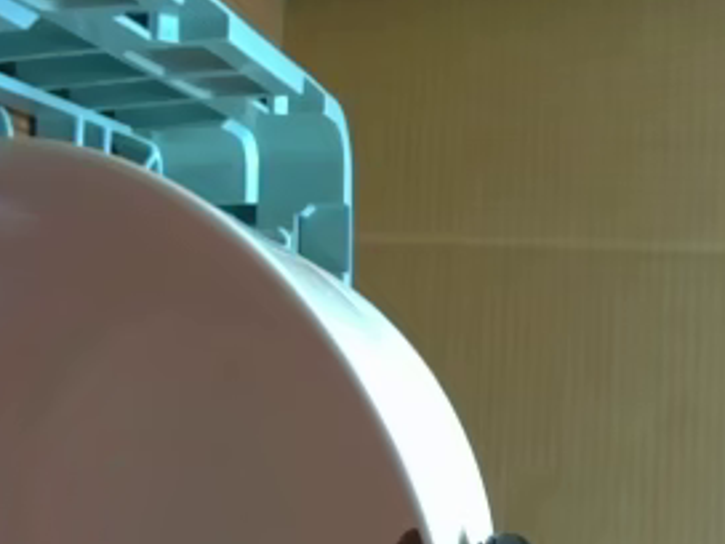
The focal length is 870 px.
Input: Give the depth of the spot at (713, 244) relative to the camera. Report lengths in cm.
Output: roughly 51.6cm
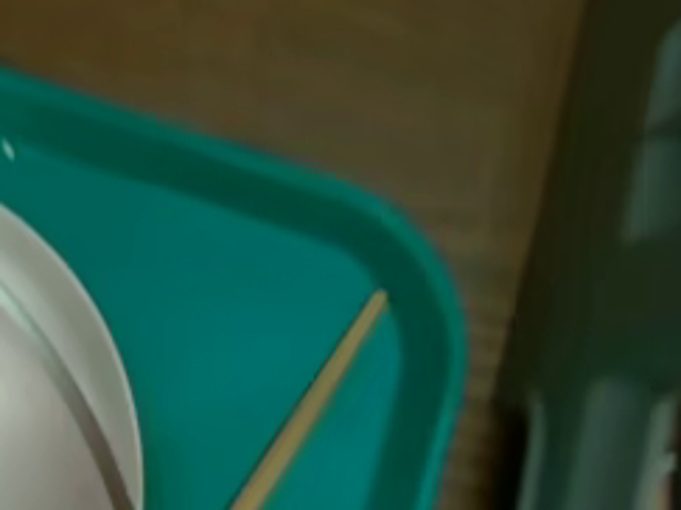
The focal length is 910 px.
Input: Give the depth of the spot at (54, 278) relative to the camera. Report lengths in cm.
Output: roughly 23.7cm
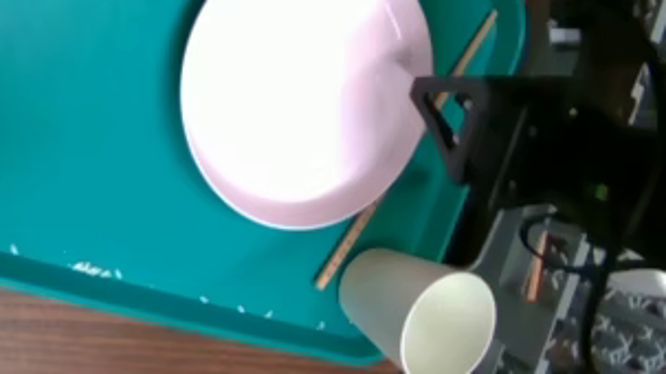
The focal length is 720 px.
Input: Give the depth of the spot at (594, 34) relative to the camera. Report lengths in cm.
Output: roughly 39.1cm
